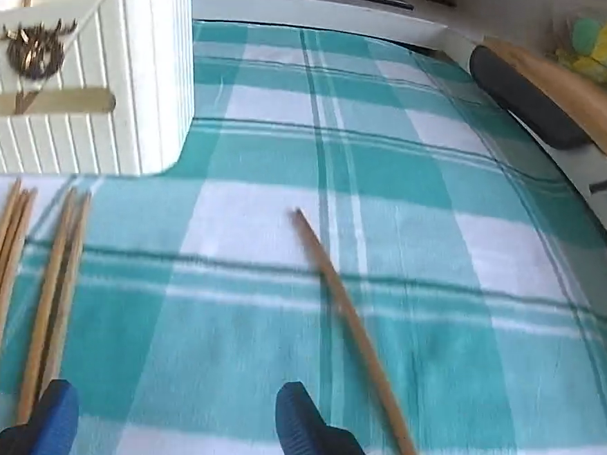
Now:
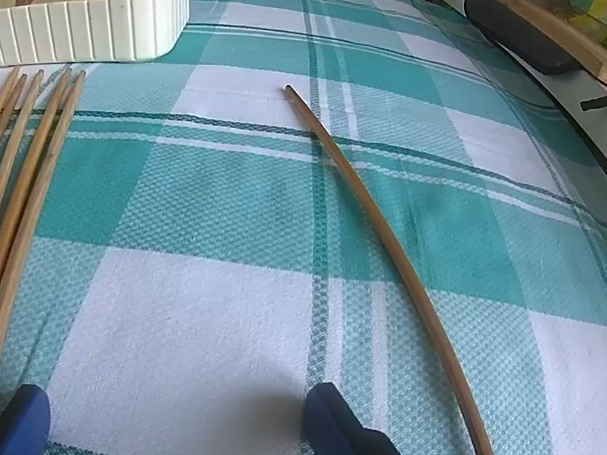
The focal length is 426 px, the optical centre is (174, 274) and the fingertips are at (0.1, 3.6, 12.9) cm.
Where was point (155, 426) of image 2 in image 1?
out of view
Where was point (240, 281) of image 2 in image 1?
out of view
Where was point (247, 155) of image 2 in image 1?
[257, 308]
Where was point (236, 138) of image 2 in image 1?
[246, 286]
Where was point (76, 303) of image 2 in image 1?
out of view
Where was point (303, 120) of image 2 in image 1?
[311, 254]
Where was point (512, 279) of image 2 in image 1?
[506, 421]
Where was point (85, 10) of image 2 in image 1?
[87, 124]
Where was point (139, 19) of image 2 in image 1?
[144, 135]
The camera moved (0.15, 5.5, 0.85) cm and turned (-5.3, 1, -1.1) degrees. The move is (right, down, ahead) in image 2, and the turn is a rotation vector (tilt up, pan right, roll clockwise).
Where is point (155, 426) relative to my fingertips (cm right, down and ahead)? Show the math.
Match in image 1: out of view, so can't triangulate
Depth ≈ 11.6 cm
Right of the camera ≈ -0.5 cm
Down from the camera ≈ 4.3 cm
From the fingertips = (right, down, depth) - fingertips = (-0.5, 4.3, 11.6) - (0.1, 3.6, 12.9) = (-0.6, 0.7, -1.3) cm
Would the fingertips close on that exact spot? yes
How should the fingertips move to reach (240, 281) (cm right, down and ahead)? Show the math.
Match in image 1: out of view, so can't triangulate
Depth ≈ 14.8 cm
Right of the camera = (x - centre x) × depth / focal length = (240 - 174) × 14.8 / 426 = 2.3 cm
Down from the camera = (y - centre y) × depth / focal length = (281 - 274) × 14.8 / 426 = 0.2 cm
From the fingertips = (right, down, depth) - fingertips = (2.3, 0.2, 14.8) - (0.1, 3.6, 12.9) = (2.2, -3.4, 1.9) cm
Would the fingertips close on that exact spot? no
